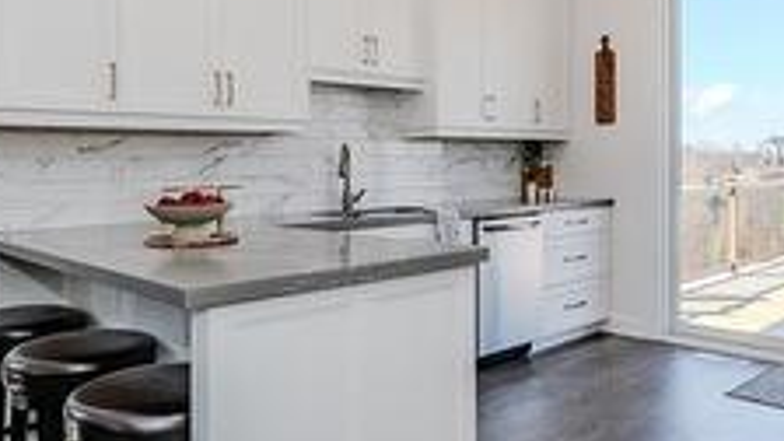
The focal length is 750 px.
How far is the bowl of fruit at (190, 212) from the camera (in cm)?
243.6
